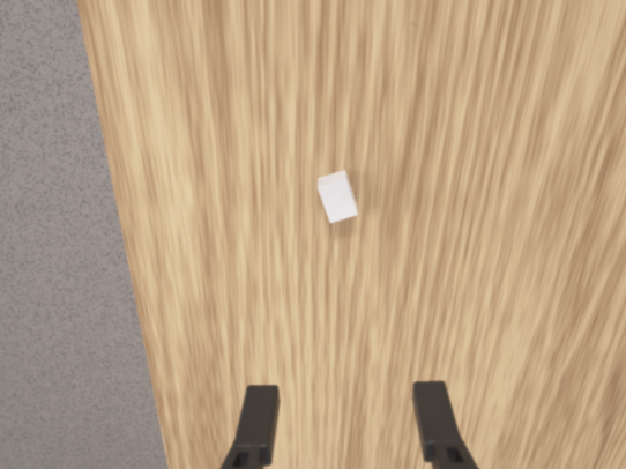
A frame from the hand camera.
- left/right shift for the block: Left: 0.002 m
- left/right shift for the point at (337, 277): Left: 0.002 m
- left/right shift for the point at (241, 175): Left: 0.076 m
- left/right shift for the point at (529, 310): Right: 0.171 m
